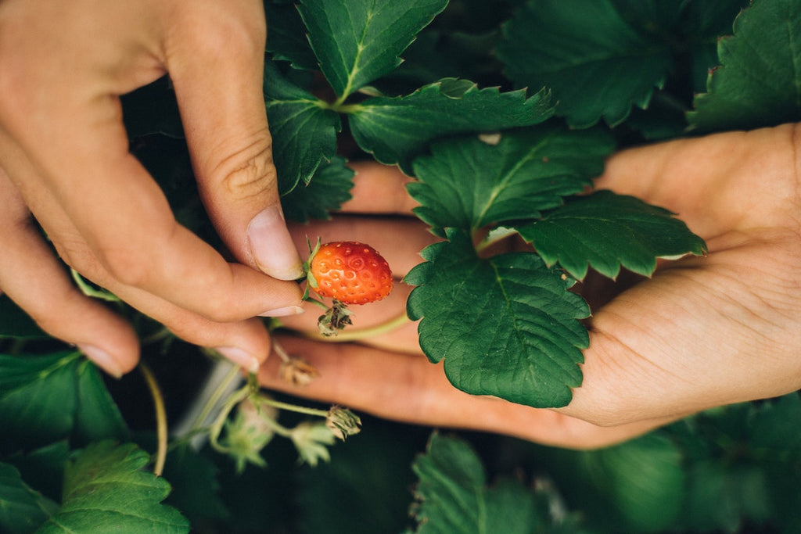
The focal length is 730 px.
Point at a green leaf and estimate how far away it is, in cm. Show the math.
Pixel: (440, 117)
Opposite edges: (352, 131), (548, 99)
Size in pixels = √((548 - 352)² + (131 - 99)²) = 199 px
True size ≈ 4.4 cm
Distance from the camera = focal length · true size / size in pixels = 730 · 4.4 / 199 = 16.1 cm
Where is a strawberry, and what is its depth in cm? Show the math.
Pixel: (346, 280)
Opposite edges: (320, 331), (367, 245)
Size in pixels = √((367 - 320)² + (331 - 245)²) = 98 px
True size ≈ 2.0 cm
Distance from the camera = focal length · true size / size in pixels = 730 · 2.0 / 98 = 14.9 cm
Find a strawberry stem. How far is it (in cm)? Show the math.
Pixel: (362, 331)
Opposite edges: (302, 335), (410, 321)
Size in pixels = √((410 - 302)² + (335 - 321)²) = 109 px
True size ≈ 2.7 cm
Distance from the camera = focal length · true size / size in pixels = 730 · 2.7 / 109 = 18.1 cm
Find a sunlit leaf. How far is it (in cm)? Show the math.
Pixel: (499, 323)
Opposite edges: (419, 265), (580, 381)
Size in pixels = √((580 - 419)² + (381 - 265)²) = 198 px
True size ≈ 4.2 cm
Distance from the camera = focal length · true size / size in pixels = 730 · 4.2 / 198 = 15.5 cm
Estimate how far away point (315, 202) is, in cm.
17.2
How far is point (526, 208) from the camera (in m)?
0.17
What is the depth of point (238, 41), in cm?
12.8
